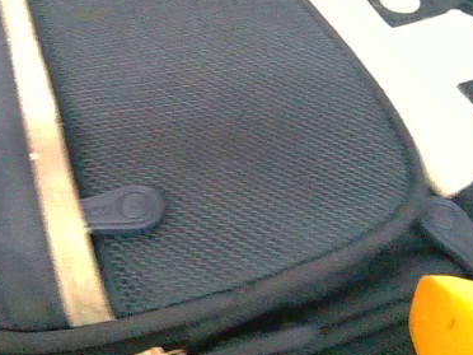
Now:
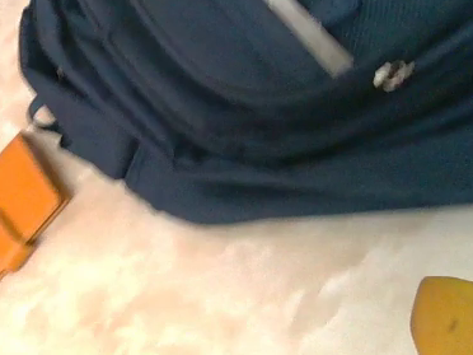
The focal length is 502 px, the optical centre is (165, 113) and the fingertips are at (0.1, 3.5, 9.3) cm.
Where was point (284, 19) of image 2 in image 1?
[40, 194]
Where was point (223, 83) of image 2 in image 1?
out of view
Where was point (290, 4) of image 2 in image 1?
[60, 174]
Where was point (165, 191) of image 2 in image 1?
out of view
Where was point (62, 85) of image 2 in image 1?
out of view
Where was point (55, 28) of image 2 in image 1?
out of view
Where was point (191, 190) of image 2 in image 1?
out of view
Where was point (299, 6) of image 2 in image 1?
[71, 185]
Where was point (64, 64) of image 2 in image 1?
out of view
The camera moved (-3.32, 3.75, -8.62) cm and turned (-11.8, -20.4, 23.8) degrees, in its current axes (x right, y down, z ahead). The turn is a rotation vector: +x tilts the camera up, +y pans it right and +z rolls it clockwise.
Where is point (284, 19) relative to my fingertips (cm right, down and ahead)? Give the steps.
In image 1: (40, 194)
Lens distortion: small
Corrected for the turn = (40, 194) rotated by (11.8, 20.4, -23.8) degrees = (238, 97)
Disparity in y = 97 - 19 = 78 px
Pixels from centre = 97 - 113 = -16 px
Depth = (focal length * move down - pixels from centre * move ahead) / disparity = (502 * 3.75 - (-16) * (-8.62)) / 78 = (1882.5 - 137.92) / 78 = 1744.58 / 78 = 22.4 cm
Right of the camera = (x - centre x) * depth / focal length = (284 - 165) * 22.4 / 502 = 5.3 cm
Down from the camera = (y - centre y) * depth / focal length = (19 - 113) * 22.4 / 502 = -4.2 cm
From the fingertips = (right, down, depth) - fingertips = (5.3, -4.2, 22.4) - (0.1, 3.5, 9.3) = (5.2, -7.7, 13.1) cm
If I closed now, would that point be between the fingertips? no
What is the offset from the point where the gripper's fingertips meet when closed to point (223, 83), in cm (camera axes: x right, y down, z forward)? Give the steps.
In image 1: out of view, so can't triangulate
Estimated depth ~ 22.4 cm
Right of the camera = (x - centre x) * depth / focal length = (223 - 165) * 22.4 / 502 = 2.6 cm
Down from the camera = (y - centre y) * depth / focal length = (83 - 113) * 22.4 / 502 = -1.3 cm
From the fingertips = (right, down, depth) - fingertips = (2.6, -1.3, 22.4) - (0.1, 3.5, 9.3) = (2.5, -4.8, 13.1) cm
If I closed now, would that point be between the fingertips? no
